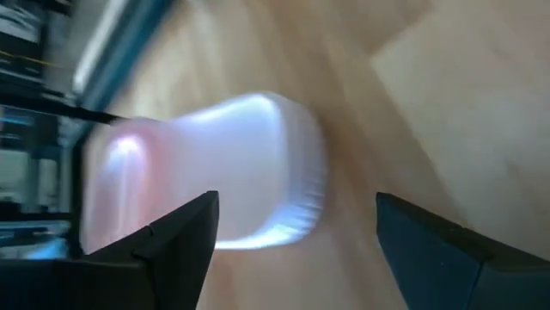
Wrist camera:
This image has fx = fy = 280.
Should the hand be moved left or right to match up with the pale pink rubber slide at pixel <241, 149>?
I'd say left.
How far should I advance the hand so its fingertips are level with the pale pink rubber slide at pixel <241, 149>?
5.5 centimeters ahead.
